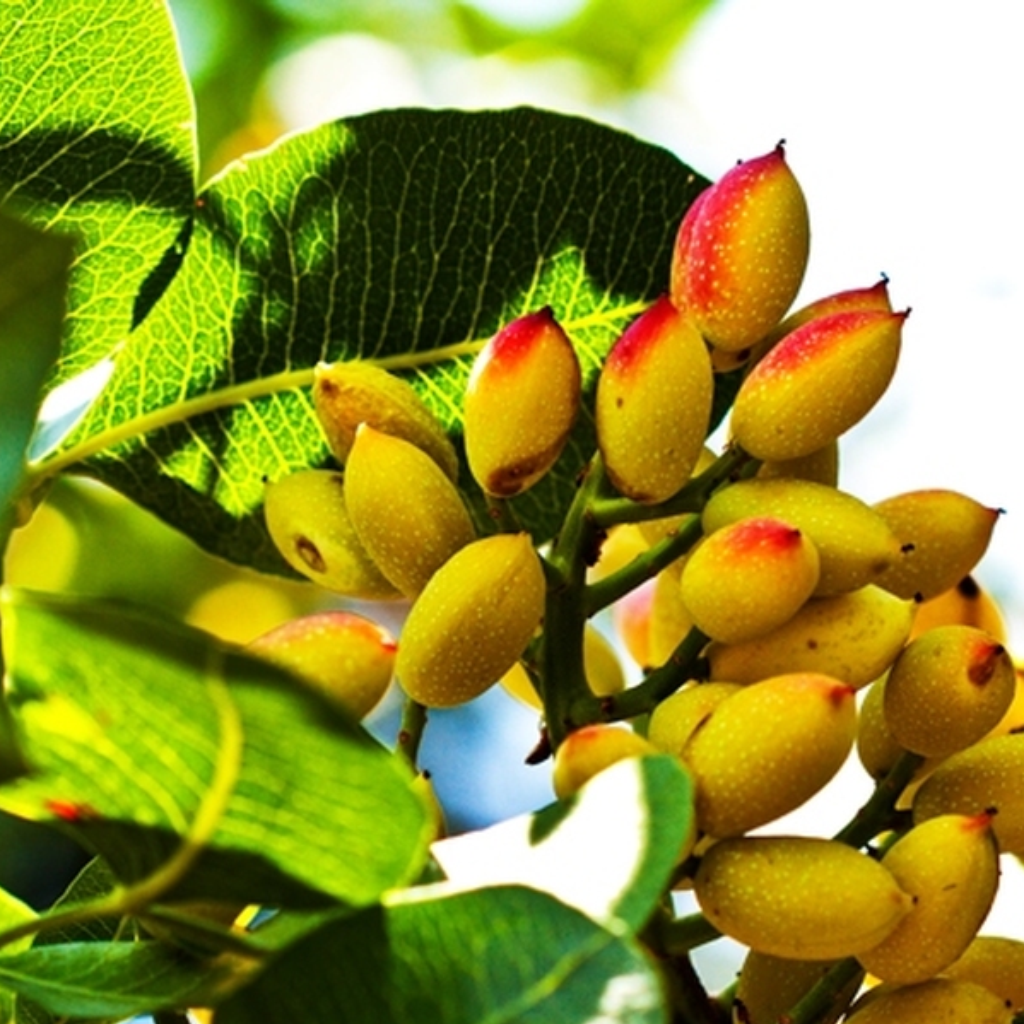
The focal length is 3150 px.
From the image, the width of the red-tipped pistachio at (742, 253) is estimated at 14 mm.
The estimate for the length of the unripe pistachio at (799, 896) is 20 mm.
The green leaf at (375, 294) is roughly 54 mm across.
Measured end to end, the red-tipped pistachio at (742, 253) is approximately 23 mm.
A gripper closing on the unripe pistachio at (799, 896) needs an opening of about 12 mm.
